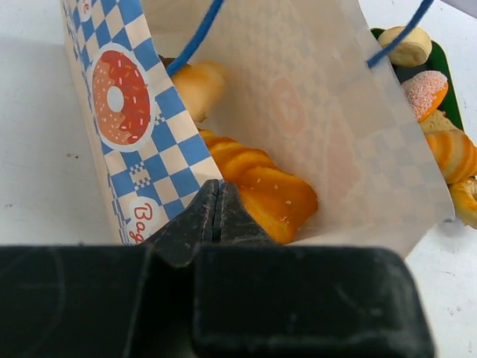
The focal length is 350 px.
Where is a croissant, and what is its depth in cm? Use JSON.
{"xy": [459, 160], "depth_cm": 49.3}
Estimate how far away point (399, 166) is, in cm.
19.9
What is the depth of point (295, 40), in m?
0.254
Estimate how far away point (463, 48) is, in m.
0.688
